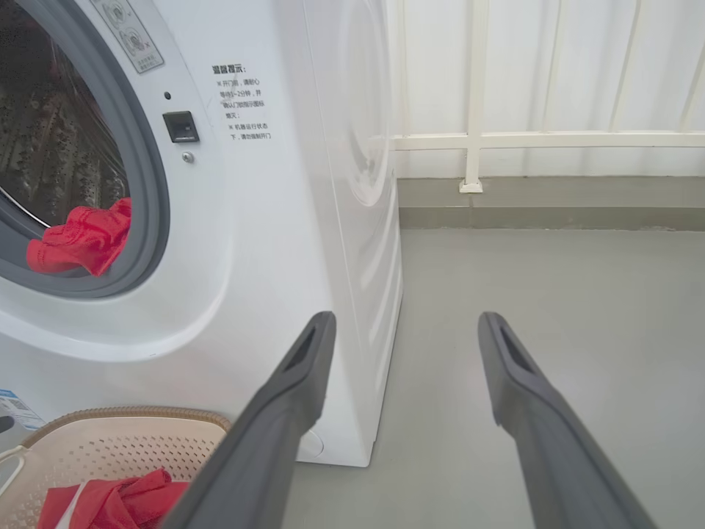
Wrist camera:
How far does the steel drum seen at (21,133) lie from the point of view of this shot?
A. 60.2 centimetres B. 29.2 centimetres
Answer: A.
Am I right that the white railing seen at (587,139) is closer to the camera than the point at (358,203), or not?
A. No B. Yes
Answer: A.
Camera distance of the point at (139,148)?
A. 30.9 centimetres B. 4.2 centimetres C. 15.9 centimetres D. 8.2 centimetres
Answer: A.
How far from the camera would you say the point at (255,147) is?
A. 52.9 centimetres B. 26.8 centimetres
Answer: B.
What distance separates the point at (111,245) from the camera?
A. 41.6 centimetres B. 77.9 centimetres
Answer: A.
